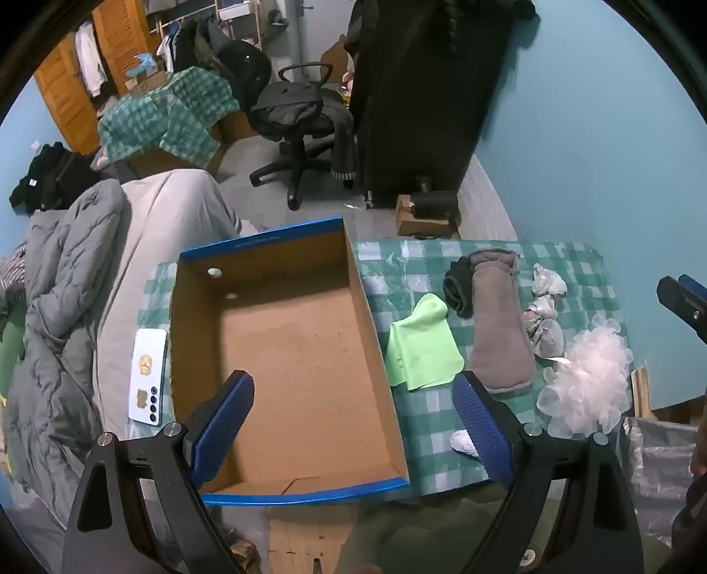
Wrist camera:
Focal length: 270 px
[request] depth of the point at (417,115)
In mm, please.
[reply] 840 millimeters
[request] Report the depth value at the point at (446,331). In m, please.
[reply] 0.370 meters
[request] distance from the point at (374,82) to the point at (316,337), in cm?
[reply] 87.9 centimeters
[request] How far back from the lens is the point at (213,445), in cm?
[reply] 6.9 centimeters
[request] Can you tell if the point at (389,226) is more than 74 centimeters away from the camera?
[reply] yes
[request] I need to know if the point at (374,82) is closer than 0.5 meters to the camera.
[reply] no
